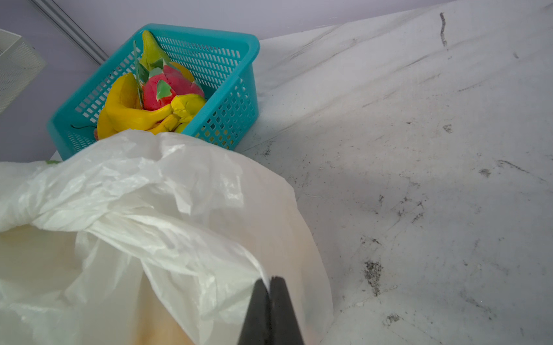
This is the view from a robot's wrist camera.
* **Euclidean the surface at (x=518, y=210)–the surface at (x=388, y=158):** 10.8 cm.
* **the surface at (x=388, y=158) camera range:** 25.3 cm.
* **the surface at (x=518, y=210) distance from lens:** 19.7 cm.
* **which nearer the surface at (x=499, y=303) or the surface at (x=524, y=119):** The surface at (x=499, y=303).
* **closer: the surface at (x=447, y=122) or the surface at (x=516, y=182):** The surface at (x=516, y=182).
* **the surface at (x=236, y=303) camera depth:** 10.0 cm.
